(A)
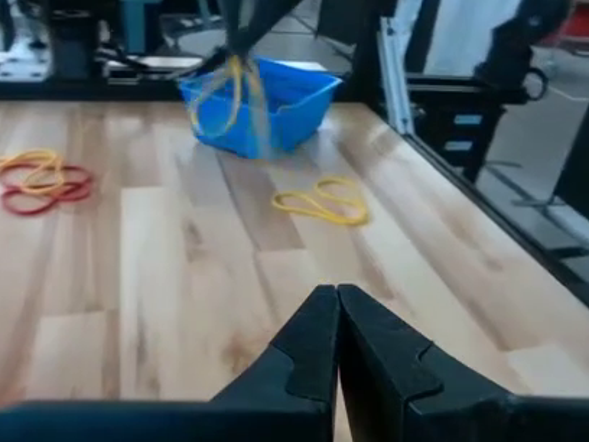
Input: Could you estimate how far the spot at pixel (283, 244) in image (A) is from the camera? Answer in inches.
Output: The camera is 13.9 inches from the spot at pixel (283, 244) in image (A).
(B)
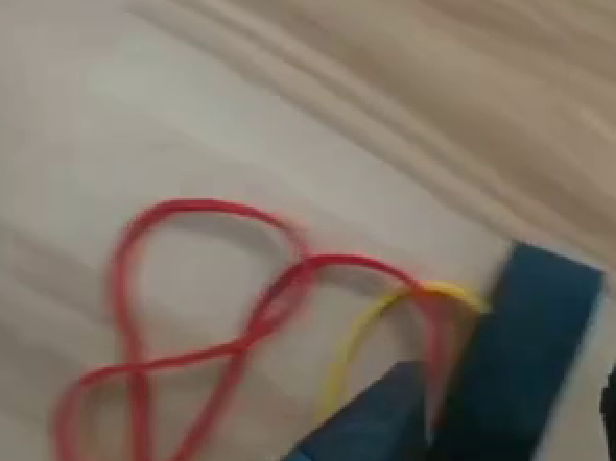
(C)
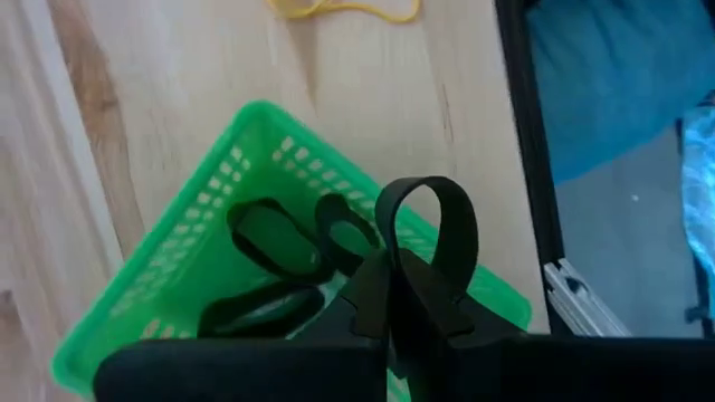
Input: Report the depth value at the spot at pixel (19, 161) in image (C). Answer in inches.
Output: Maybe 6.0 inches.
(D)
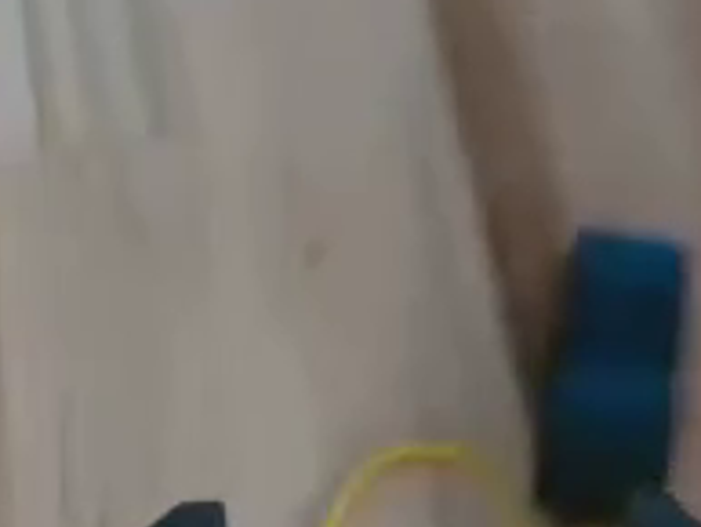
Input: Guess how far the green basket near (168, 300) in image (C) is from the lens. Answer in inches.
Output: Estimated at 6.6 inches.
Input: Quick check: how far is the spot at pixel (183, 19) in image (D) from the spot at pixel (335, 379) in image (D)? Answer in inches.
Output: Around 3.1 inches, point to point.
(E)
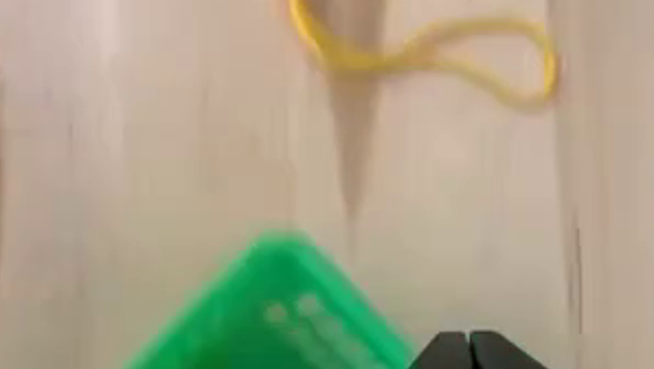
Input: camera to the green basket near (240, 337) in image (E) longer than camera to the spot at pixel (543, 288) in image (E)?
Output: No.
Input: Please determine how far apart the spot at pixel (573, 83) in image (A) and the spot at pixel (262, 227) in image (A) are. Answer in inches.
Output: ~168.5 inches
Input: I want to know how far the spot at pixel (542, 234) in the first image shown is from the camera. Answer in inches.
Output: The spot at pixel (542, 234) in the first image shown sits about 80.2 inches away.
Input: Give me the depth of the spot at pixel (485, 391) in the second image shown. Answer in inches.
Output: Close to 5.0 inches.
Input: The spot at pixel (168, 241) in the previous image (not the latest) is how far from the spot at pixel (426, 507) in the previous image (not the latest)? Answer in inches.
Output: Just about 2.6 inches.
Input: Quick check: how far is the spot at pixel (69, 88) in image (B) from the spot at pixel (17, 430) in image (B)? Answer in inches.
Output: Estimated: 3.0 inches.
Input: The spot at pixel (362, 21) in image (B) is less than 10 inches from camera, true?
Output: Yes.
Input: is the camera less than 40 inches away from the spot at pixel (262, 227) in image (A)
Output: Yes.
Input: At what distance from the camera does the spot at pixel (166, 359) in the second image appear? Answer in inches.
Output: The depth is 6.0 inches.
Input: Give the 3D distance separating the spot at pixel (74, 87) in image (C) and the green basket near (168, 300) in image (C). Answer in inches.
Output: Just about 4.1 inches.
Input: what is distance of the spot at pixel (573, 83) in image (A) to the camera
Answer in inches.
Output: Close to 149.2 inches.
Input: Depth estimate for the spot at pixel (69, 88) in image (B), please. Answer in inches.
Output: 6.5 inches from the camera.
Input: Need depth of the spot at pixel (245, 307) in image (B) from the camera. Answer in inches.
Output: The depth is 5.9 inches.
